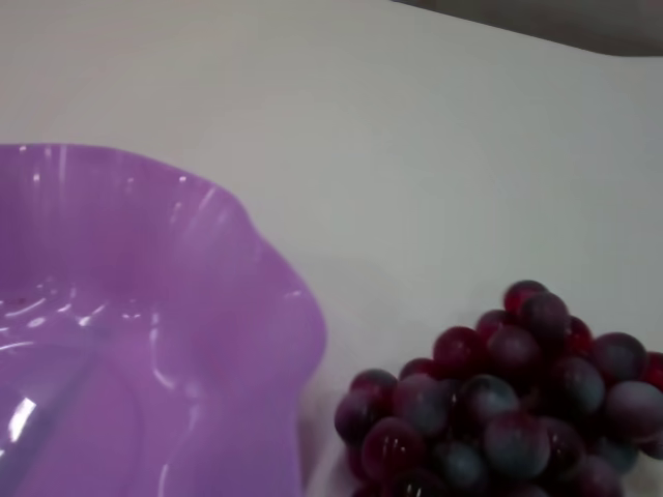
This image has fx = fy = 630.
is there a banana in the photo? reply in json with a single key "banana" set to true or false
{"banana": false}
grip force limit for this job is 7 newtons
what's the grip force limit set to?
7 newtons
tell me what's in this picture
a shiny purple bowl with a wavy rim sits on a white surface at the left, with a bunch of dark red grapes at the lower right.
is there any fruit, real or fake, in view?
yes, there's a bunch of dark red grapes at the lower right.
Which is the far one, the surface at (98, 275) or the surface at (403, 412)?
The surface at (98, 275).
